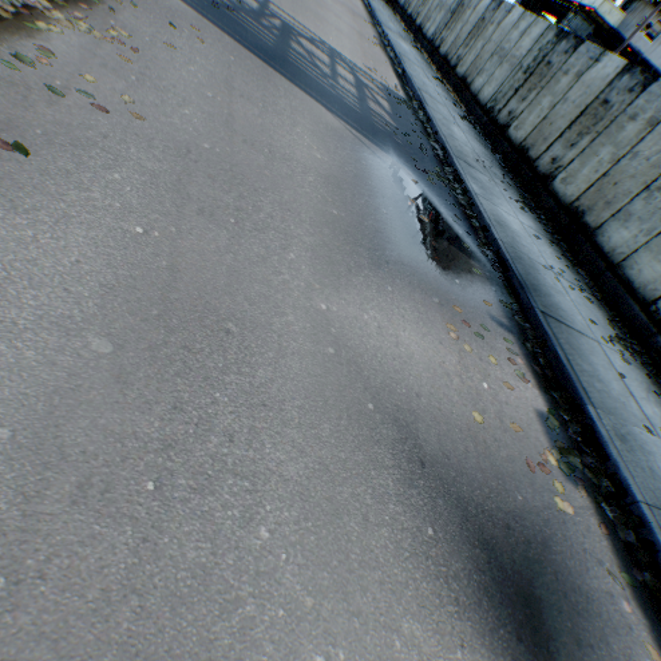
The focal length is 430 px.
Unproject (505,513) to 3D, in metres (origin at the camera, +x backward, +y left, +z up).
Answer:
(-3.56, -1.40, -1.48)

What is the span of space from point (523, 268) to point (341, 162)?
3.60 meters

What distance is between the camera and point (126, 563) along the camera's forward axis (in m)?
1.88

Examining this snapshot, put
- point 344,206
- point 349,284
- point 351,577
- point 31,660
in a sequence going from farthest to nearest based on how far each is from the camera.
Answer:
point 344,206, point 349,284, point 351,577, point 31,660

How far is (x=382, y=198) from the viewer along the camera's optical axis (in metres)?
6.67

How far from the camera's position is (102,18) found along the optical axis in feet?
17.7

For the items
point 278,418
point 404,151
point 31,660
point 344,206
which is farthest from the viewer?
point 404,151

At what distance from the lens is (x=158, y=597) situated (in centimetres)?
187

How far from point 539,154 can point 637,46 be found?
2410cm

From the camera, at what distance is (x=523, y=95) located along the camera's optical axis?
46.8 feet

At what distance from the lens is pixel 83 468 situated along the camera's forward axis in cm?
202

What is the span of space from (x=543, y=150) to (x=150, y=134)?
11620 mm

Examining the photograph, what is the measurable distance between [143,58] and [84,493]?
553 centimetres

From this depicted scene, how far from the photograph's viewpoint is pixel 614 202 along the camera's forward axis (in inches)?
384

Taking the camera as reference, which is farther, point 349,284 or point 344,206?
point 344,206

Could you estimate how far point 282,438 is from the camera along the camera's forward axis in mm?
2806

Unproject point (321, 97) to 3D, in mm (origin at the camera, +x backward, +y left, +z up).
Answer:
(-8507, 199, 4602)

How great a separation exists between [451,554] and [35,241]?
349 centimetres

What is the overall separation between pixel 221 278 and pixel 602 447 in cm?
453

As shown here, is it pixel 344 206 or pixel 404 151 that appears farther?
pixel 404 151

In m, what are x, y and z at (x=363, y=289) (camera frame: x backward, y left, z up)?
(-4.60, -0.33, 0.43)

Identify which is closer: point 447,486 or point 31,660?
point 31,660

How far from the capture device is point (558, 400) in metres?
5.46
